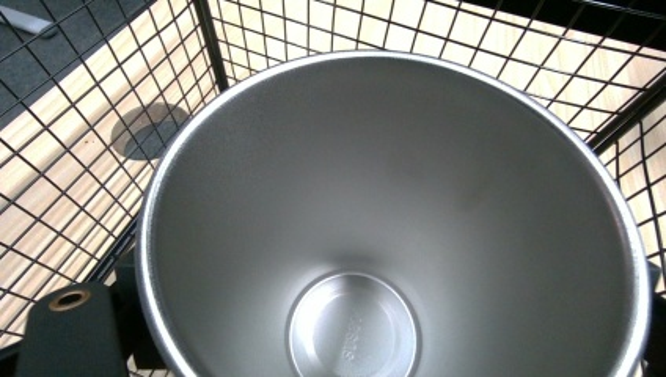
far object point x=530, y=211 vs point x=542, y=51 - Point x=542, y=51
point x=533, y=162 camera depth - 7.2 cm
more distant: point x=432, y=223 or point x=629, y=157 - Point x=629, y=157
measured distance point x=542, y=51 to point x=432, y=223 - 28.3 cm
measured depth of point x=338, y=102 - 8.5 cm
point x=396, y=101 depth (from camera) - 8.3 cm
